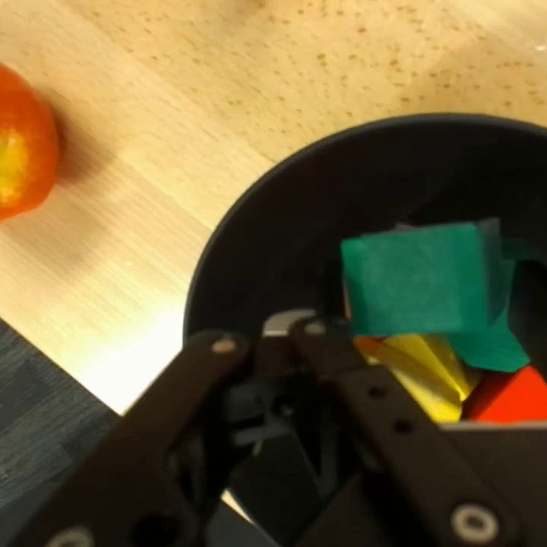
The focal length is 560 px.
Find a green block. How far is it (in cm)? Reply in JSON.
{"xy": [422, 272], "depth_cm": 14.6}
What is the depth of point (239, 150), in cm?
23.2
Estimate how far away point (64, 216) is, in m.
0.269
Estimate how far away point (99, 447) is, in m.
0.087
